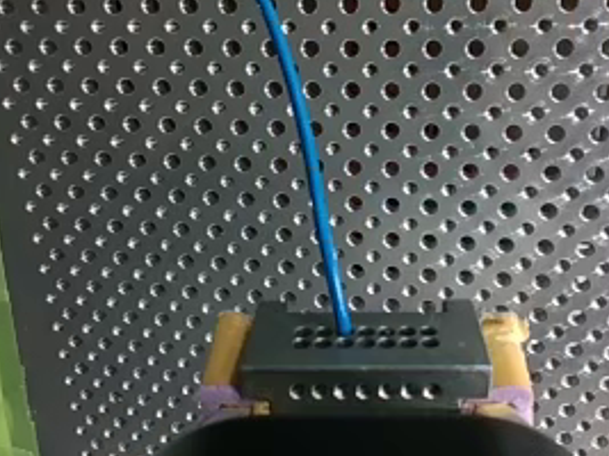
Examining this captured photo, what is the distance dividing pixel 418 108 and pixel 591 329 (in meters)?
0.152

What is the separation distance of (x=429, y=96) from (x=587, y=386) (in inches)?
7.26

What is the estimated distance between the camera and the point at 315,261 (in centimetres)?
38.2

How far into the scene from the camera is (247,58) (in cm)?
34.8

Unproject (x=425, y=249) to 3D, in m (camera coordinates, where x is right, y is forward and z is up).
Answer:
(0.065, 0.365, -0.012)

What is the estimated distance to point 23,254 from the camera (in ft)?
1.405

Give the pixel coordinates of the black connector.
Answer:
[363, 377]

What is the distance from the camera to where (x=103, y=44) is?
36.5 centimetres

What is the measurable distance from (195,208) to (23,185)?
0.102 metres

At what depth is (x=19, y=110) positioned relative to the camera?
39.1 cm

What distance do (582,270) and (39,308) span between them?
32.4cm

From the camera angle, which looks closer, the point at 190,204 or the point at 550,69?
the point at 550,69

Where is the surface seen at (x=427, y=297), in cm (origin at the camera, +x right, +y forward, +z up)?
(6.8, 37.6, -3.9)

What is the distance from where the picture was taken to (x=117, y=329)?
436mm

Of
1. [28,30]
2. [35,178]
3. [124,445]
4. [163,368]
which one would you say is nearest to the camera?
[28,30]

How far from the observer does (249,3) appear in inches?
13.29

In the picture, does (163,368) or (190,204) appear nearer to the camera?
(190,204)

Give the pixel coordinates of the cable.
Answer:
(306, 142)

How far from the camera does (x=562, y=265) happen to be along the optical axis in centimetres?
35.3
